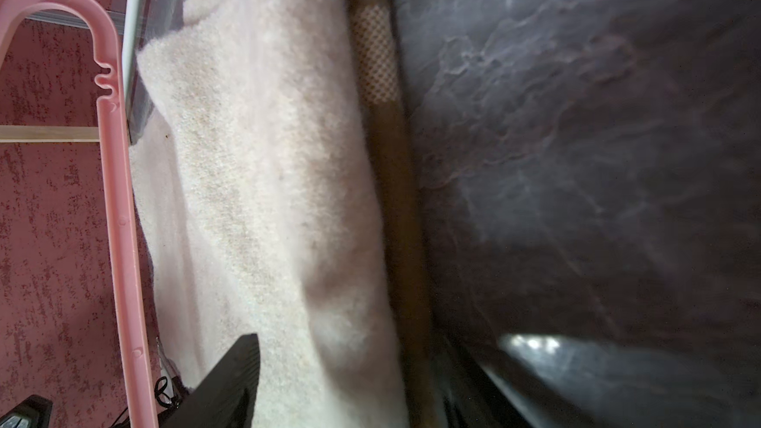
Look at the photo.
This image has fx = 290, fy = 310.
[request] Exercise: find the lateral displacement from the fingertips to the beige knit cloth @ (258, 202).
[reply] 0.041 meters to the left
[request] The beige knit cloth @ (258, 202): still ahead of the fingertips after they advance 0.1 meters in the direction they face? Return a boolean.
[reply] False
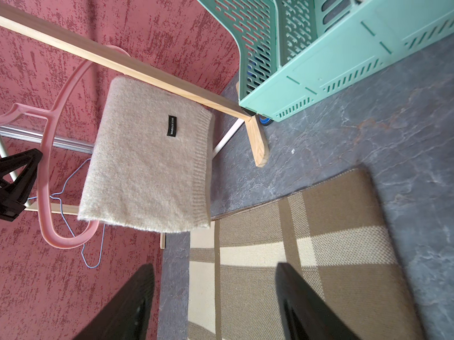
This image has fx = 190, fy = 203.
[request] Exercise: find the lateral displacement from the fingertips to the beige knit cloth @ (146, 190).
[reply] 0.137 meters to the left
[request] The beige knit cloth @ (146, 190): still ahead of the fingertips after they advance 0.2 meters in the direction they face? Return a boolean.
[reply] True
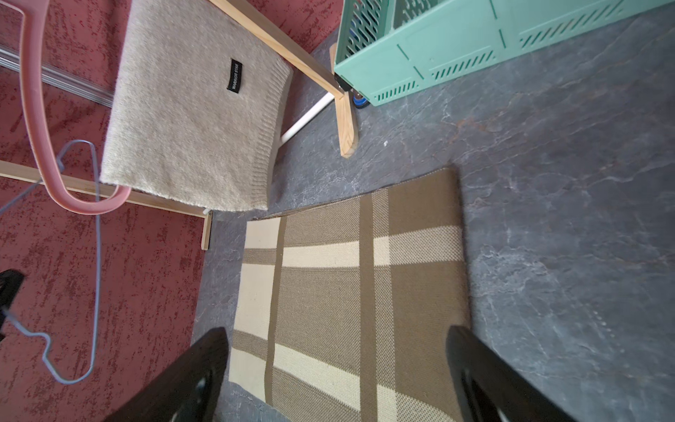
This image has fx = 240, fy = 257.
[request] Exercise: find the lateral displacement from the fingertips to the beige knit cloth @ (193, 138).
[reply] 0.215 meters to the left
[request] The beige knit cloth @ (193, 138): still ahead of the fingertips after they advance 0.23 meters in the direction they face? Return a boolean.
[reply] True
